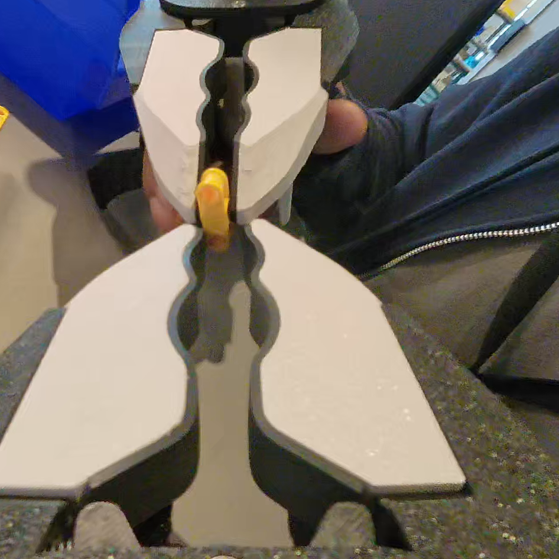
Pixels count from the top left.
Prompt: Depth reading at the dark sleeve at pixel (550, 139) (m)?
Response: 0.299

Prompt: Tell me the distance from the viewpoint to the spot at pixel (345, 243). Give it in m.
Response: 0.379

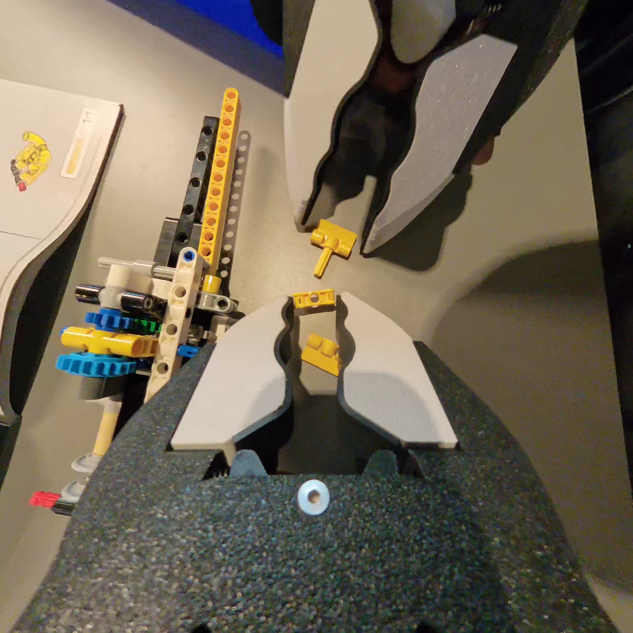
Prompt: Depth reading at the open instruction booklet at pixel (41, 192) (m)?
Response: 0.152

Prompt: Tell me the distance from the viewpoint to the grey tabletop at pixel (428, 274). Give it in m.
Response: 0.159

